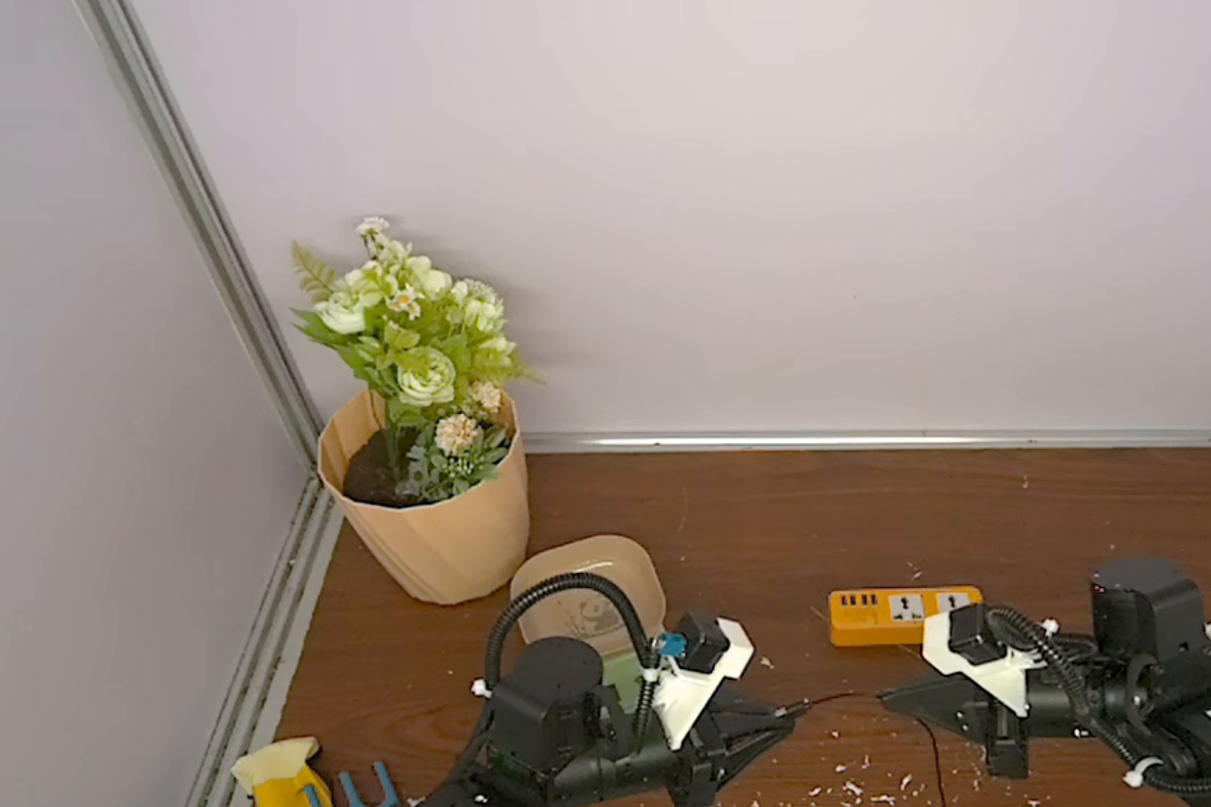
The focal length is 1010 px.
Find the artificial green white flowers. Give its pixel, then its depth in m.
(436, 356), 0.927 m
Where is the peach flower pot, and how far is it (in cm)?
(470, 548), 98.8 cm
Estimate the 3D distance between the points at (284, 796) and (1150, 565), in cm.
76.2
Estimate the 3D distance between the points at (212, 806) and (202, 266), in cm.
53.9
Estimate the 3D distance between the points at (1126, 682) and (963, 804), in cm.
34.6
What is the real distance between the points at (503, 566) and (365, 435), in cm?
20.4
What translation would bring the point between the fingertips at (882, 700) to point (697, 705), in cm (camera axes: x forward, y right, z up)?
-6.4, -13.5, 0.7
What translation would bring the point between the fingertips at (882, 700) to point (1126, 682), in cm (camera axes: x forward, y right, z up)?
-12.0, 13.6, 3.1
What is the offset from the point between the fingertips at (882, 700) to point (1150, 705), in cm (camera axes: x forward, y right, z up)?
-11.7, 15.2, 1.6
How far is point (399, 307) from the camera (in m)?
0.900
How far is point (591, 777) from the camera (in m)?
0.684
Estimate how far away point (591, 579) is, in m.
0.626
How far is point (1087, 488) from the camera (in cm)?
120.2
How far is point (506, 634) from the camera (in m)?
0.607
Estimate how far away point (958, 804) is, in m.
0.939
